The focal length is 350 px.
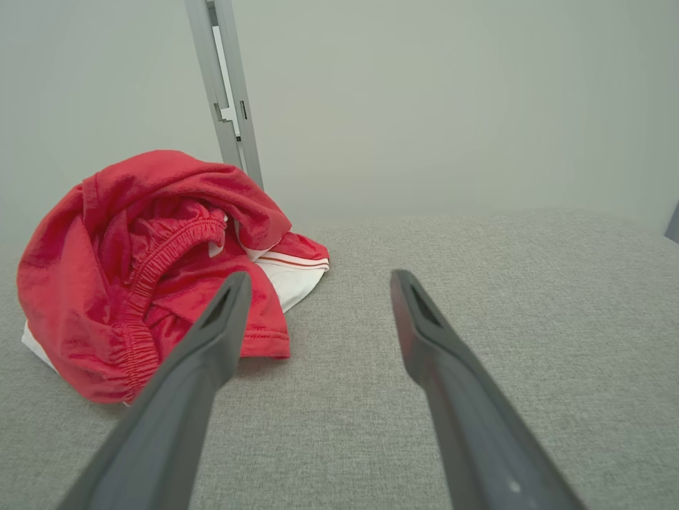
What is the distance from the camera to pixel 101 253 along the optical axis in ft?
0.75

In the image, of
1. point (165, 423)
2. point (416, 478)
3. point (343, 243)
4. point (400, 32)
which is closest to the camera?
point (165, 423)

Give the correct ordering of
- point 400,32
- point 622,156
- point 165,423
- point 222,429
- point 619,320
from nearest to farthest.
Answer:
1. point 165,423
2. point 222,429
3. point 619,320
4. point 400,32
5. point 622,156

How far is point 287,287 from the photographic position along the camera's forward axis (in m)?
0.31

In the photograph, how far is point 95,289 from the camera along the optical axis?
0.20m

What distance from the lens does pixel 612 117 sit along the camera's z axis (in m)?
0.72

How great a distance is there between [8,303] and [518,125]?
2.834ft

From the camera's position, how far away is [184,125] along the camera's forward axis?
2.290ft

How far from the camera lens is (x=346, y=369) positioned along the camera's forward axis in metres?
0.24

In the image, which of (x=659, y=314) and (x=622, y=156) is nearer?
(x=659, y=314)

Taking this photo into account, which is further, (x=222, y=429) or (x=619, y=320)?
(x=619, y=320)

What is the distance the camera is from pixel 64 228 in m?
0.21

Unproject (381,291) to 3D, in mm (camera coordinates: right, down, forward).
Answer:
(37, 33, 320)

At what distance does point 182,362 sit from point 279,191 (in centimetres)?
72.9

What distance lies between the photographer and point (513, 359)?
249 mm

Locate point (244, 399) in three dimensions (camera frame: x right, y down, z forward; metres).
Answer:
(-0.063, 0.096, 0.228)

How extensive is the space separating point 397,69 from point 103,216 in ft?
2.00

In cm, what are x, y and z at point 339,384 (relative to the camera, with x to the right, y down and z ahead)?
(0.0, 8.7, 23.5)

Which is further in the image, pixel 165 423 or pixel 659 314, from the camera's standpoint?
pixel 659 314

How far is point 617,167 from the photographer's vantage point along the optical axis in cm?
76.6

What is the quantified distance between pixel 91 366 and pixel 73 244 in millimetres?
79

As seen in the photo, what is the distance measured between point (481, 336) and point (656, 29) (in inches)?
29.68

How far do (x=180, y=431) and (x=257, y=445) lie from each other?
0.17 metres
